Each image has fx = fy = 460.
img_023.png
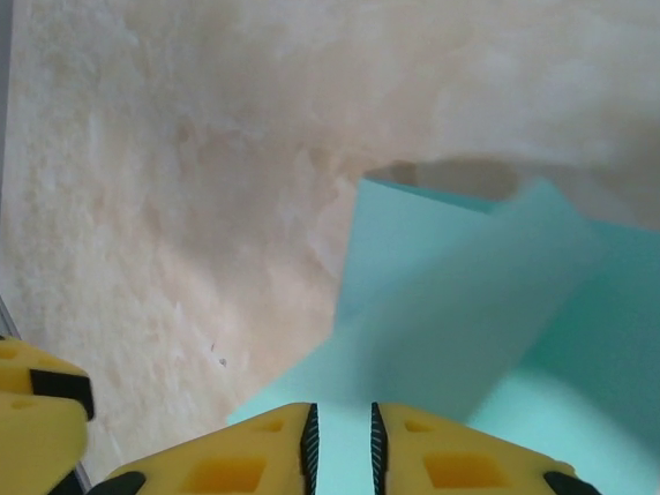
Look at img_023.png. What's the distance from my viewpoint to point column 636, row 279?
About 3.6 inches.
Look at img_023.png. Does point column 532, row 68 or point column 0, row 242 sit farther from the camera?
Point column 0, row 242.
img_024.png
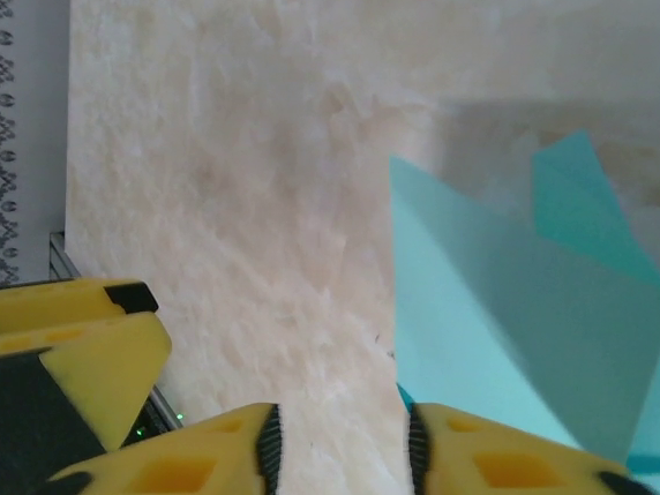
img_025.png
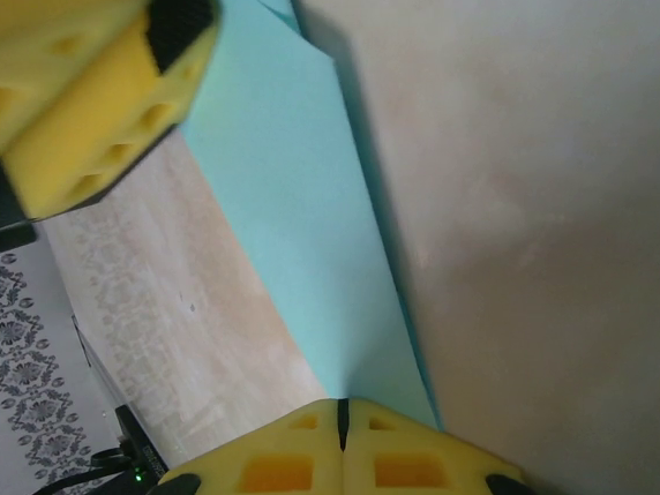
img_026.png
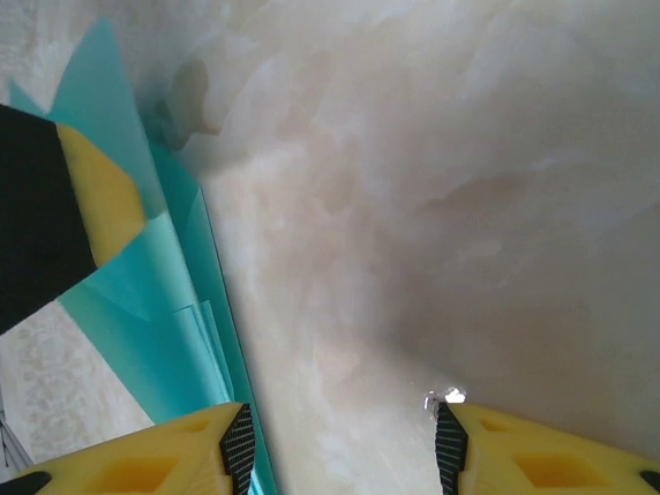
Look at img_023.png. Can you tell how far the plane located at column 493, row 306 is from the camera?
About 4.4 inches.
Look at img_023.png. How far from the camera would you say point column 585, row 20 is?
About 3.9 inches.
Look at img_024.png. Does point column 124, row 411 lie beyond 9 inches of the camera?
Nope.
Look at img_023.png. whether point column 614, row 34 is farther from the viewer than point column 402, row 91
Nope.
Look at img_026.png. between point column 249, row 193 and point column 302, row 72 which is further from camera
Point column 249, row 193.
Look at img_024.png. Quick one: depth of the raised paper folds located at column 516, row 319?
About 5.8 inches.
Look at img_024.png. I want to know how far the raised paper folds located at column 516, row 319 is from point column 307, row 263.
About 4.1 inches.
